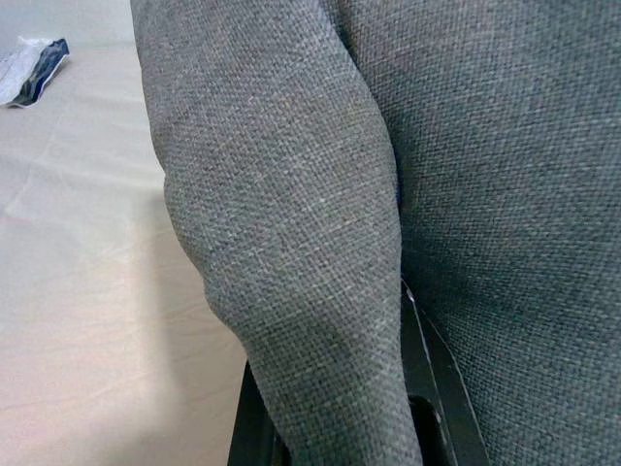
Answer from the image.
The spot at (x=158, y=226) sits 33.4 cm from the camera.
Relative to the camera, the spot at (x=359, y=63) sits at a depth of 7.3 cm.
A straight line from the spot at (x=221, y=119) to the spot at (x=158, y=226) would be 29.4 cm long.
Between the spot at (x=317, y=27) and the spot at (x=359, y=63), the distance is 1.0 cm.
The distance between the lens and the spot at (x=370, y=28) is 7.1 cm.
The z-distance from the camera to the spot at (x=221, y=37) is 7.0 cm.
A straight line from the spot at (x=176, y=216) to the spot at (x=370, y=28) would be 4.8 cm long.
